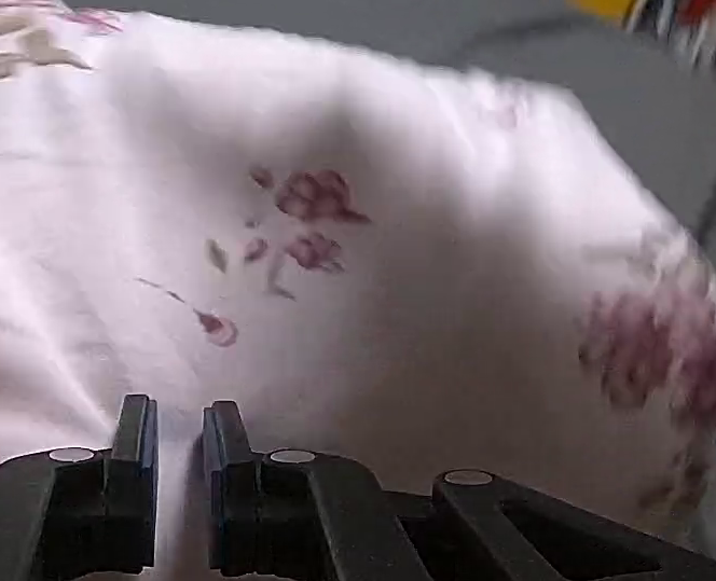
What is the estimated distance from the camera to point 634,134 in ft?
1.321

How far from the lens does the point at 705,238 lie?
1.139 feet

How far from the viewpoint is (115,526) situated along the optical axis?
95 millimetres

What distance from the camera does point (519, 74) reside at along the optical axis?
40.8 cm
